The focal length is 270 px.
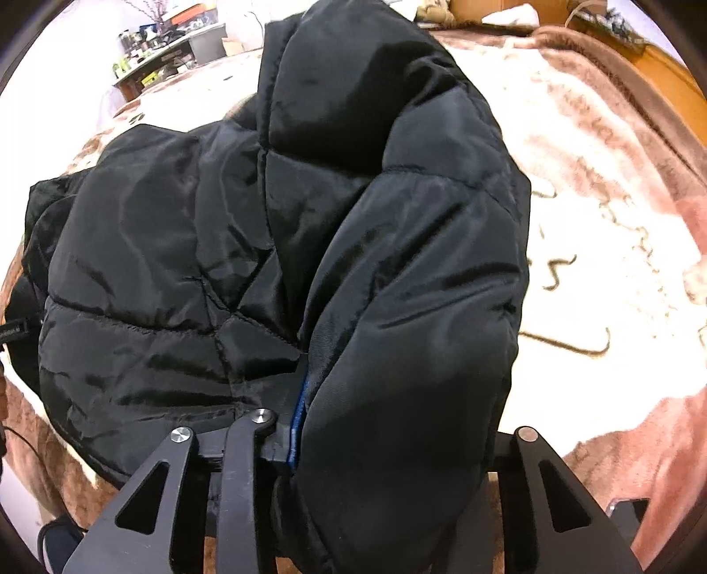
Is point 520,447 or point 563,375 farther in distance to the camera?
point 563,375

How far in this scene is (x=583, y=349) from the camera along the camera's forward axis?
18.0 centimetres

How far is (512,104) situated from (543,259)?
380 millimetres

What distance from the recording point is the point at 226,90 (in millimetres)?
542

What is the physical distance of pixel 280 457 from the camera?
0.211 feet

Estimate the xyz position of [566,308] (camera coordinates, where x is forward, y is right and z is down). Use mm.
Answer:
(200, 204, 12)

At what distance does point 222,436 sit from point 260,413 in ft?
0.050

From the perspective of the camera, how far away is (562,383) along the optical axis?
17.1 cm

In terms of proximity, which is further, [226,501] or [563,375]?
[563,375]

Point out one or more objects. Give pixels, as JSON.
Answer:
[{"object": "cluttered table", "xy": [172, 48]}, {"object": "blanket", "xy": [596, 230]}]

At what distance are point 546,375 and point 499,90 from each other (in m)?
0.584

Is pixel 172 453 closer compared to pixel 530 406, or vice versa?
pixel 172 453

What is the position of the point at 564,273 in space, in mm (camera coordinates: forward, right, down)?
(216, 217, -23)

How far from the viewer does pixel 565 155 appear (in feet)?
0.914

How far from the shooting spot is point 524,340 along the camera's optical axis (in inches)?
7.63

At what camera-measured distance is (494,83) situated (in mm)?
421

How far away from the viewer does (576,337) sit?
0.612ft
